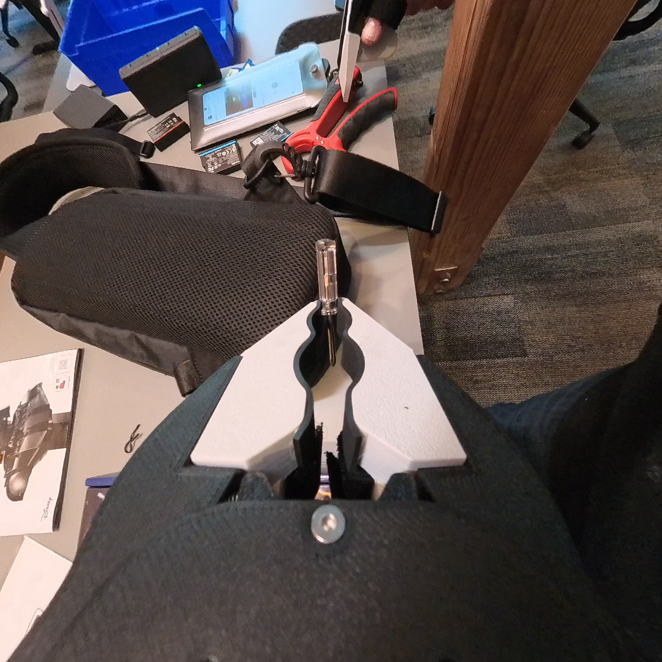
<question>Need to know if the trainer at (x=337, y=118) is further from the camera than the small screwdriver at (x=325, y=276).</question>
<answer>Yep</answer>
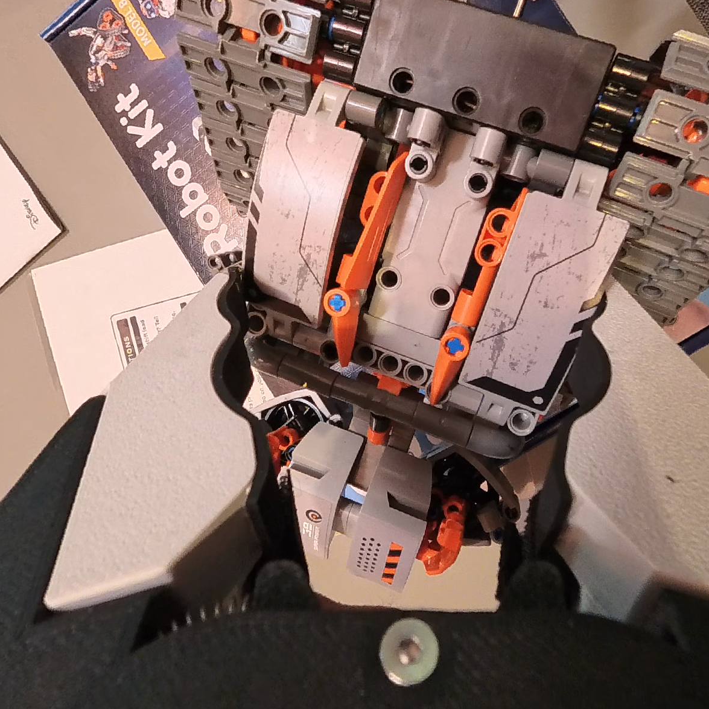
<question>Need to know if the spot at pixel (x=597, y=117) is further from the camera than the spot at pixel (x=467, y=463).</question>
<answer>Nope</answer>
